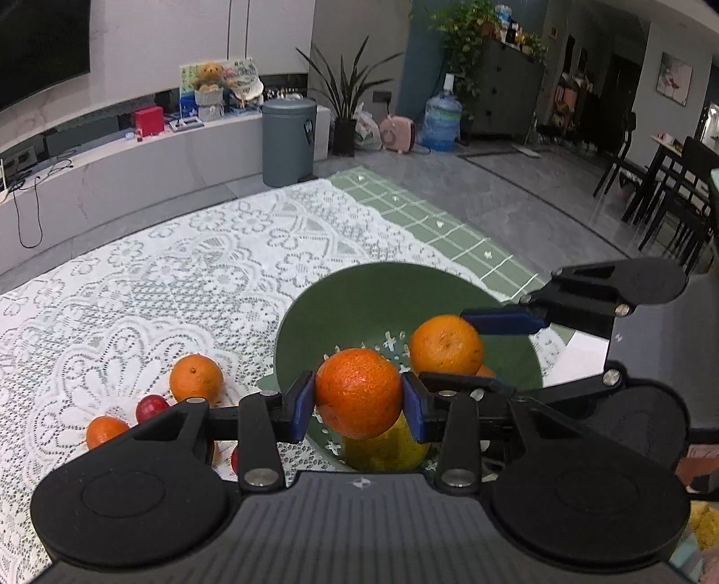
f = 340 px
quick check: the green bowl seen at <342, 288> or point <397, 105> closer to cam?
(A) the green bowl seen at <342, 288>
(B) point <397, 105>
A
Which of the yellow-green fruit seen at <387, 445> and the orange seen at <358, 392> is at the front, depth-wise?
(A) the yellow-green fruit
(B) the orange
B
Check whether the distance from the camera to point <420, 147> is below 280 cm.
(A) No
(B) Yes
B
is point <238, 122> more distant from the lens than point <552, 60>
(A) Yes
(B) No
B
